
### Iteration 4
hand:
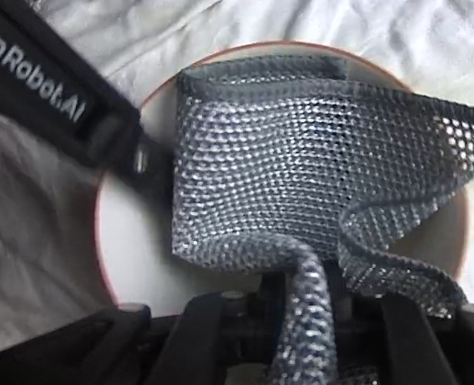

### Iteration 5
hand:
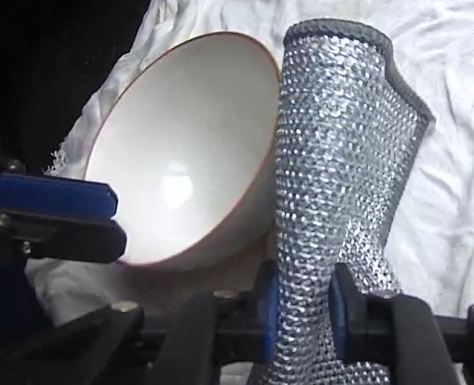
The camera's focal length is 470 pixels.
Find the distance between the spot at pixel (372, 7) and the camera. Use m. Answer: about 0.244 metres
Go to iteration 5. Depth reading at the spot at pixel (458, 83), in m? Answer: about 0.196 metres
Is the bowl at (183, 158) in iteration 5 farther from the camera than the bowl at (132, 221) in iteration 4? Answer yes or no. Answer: yes
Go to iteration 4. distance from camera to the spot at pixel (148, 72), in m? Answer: about 0.229 metres
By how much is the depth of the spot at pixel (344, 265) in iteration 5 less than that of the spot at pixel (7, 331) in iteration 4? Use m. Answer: 0.073 metres
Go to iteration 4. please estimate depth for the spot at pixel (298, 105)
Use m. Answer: about 0.130 metres
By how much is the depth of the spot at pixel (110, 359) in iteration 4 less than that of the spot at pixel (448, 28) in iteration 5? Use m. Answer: 0.137 metres
